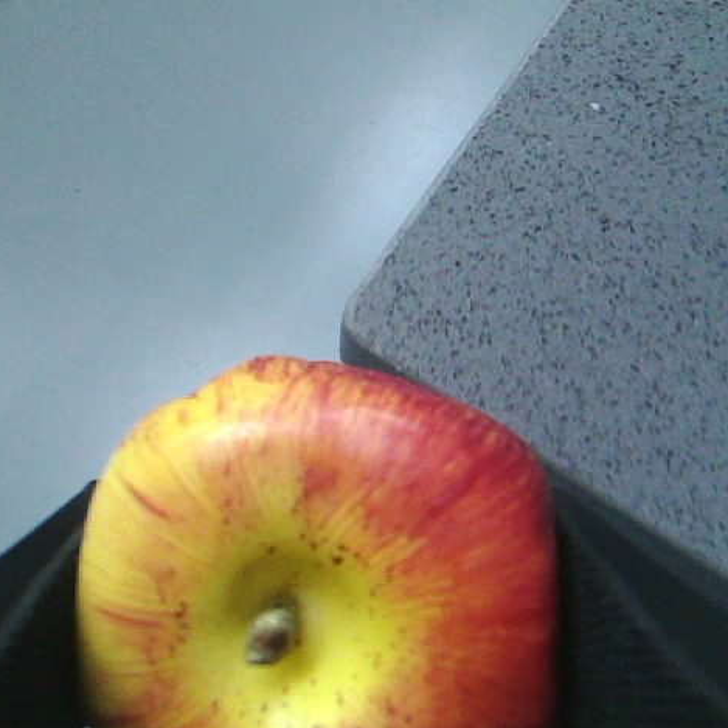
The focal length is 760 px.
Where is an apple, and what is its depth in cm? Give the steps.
Location: (320, 551)
Endpoints: (81, 551), (554, 551)
Size in the image = 554 - 81 = 473 px
True size: about 5.8 cm
Depth = focal length * true size / size in the image = 760 * 5.8 / 473 = 9.3 cm
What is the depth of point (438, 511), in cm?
9.0
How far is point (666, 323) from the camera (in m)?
0.270
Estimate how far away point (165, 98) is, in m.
1.315
